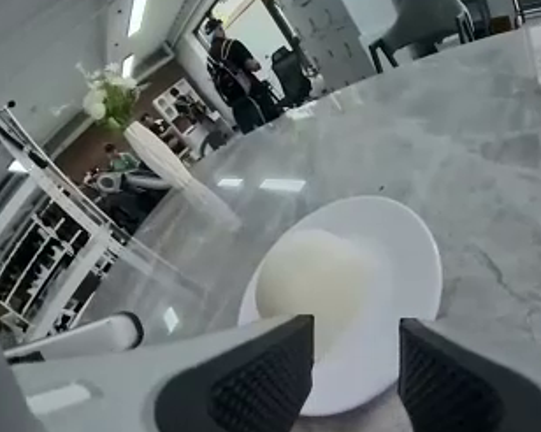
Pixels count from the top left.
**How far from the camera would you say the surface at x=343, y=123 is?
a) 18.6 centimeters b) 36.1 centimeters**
b)

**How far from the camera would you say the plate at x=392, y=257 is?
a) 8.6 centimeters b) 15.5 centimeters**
b)

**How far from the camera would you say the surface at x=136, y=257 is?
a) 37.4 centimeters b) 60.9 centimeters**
b)

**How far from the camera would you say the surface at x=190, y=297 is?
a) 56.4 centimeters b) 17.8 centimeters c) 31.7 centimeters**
c)

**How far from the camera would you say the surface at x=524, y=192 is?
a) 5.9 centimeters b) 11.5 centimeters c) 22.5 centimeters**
b)

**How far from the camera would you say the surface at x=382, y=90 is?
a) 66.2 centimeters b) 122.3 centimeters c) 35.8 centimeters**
c)

